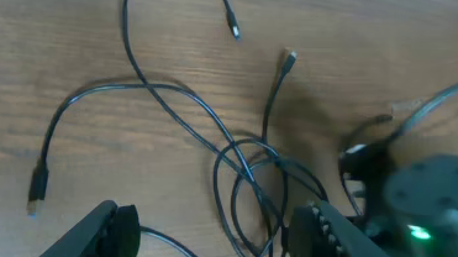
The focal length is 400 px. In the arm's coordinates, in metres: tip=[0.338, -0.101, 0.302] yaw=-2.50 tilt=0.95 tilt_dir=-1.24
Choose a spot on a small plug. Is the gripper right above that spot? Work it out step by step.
Small plug: at (38, 182)
Going straight down, the gripper lands at: (77, 250)
Gap right in the picture ≈ -0.041 m
Gap up in the picture ≈ 0.056 m
Picture right, in the arm's axes = (cos(yaw), sin(yaw)) = (cos(-2.50), sin(-2.50)) = (-0.801, -0.598)
Picture up, in the arm's axes = (-sin(yaw), cos(yaw)) = (0.598, -0.801)
Move = gap right · picture right + gap up · picture up = -0.041 · (-0.801, -0.598) + 0.056 · (0.598, -0.801) = (0.066, -0.020) m
Goal = tip + move = (0.338, -0.101) + (0.066, -0.020) = (0.404, -0.121) m
Distance to move = √(0.066² + (-0.020)²) = 0.069 m
Lined up (within 0.02 m)? 0.069 ≥ 0.02, so no
